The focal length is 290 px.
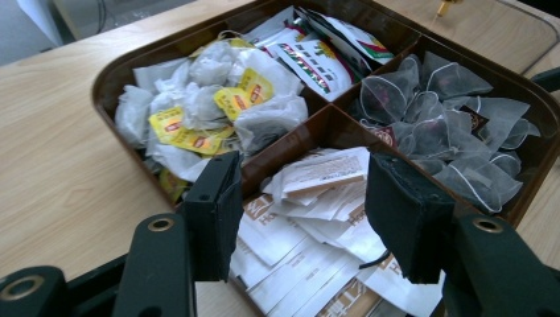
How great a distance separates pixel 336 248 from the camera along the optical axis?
166 millimetres

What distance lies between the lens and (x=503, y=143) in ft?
0.69

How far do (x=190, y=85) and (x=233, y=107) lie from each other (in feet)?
0.10

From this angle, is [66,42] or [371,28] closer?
[371,28]

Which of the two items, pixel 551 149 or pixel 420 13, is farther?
pixel 420 13

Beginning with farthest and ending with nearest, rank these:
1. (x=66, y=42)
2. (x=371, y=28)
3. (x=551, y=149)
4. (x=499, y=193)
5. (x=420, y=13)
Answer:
(x=66, y=42), (x=420, y=13), (x=371, y=28), (x=551, y=149), (x=499, y=193)

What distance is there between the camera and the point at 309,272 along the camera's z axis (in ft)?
0.53

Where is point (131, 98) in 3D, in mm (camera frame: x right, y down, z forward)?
(-108, -44, 208)

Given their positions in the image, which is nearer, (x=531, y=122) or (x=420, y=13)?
(x=531, y=122)

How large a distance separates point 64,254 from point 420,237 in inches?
8.56

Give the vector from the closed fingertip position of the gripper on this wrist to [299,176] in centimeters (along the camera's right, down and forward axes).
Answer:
(0.3, 0.4, 7.3)

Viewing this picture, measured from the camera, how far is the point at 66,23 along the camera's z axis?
125.2 centimetres

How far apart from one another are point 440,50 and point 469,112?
7.5cm

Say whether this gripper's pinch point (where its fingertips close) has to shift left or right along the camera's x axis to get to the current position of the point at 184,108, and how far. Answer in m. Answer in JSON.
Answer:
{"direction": "left", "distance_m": 0.074}

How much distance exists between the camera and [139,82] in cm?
22.0

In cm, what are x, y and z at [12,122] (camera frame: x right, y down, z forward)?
(-23.3, -3.2, 24.7)

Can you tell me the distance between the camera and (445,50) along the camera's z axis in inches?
9.53

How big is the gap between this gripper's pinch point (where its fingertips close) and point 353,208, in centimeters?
6.2

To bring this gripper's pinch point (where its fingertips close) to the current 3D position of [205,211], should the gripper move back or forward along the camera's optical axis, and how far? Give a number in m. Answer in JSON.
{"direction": "back", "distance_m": 0.042}

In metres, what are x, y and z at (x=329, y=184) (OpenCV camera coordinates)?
(0.030, 0.016, 0.177)

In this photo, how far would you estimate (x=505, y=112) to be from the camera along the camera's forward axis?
0.21m

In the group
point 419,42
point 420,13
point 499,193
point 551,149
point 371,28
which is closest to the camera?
point 499,193

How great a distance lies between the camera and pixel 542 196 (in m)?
0.23

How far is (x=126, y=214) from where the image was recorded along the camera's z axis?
206 mm

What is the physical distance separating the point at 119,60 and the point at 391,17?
23.6cm

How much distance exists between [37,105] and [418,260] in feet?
1.07
